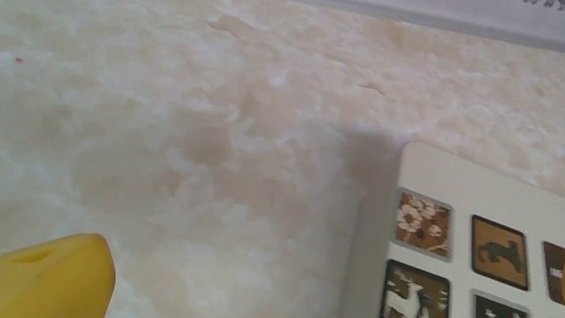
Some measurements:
> How far to the left or right of where the gripper is pointing is the white deer at (407, 305)? Give it in centimetres.
3.7 cm right.
> Going 20 cm along the direction the fingers point: short of the white deer at (407, 305) still?
No.
> Looking at the wrist camera feed, what's the up/down separation between the white deer at (407, 305) and the gripper's pointing line? Give it in centimetres.
13.2 cm down.
